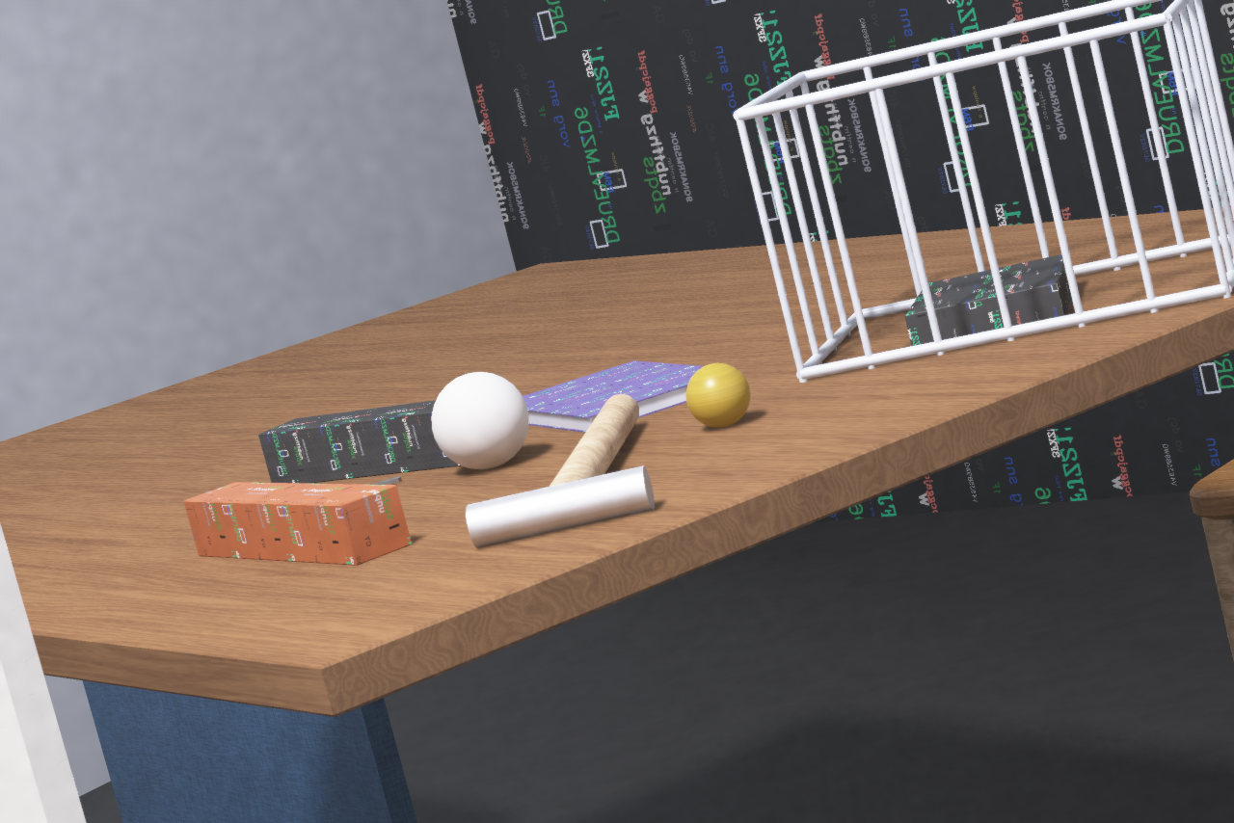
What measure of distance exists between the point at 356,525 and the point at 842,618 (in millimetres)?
2934

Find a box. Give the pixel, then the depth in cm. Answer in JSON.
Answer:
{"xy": [299, 522], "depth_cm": 202.7}

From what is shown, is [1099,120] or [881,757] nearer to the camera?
[881,757]

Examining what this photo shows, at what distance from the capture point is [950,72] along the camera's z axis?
2.163 metres

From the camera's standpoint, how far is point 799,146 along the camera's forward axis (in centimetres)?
236.5

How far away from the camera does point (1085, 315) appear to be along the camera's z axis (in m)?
2.175

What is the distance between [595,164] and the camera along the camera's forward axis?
18.566ft

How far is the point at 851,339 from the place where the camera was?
7.770ft

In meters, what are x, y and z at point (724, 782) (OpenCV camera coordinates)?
(0.139, 0.478, 4.163)

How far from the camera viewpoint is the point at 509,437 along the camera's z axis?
218.3 centimetres

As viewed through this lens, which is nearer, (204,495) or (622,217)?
(204,495)

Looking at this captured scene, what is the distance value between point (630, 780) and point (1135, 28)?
230.4cm

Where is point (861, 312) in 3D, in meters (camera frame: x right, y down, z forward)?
(0.168, -0.068, 2.217)

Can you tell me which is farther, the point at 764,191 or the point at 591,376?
the point at 764,191

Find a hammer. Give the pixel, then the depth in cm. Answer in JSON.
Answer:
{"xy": [572, 487], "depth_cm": 192.4}

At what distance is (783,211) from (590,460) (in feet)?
1.093

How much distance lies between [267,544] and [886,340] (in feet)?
1.668

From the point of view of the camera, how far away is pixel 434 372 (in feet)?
9.038

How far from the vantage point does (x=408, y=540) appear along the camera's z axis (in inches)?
78.92
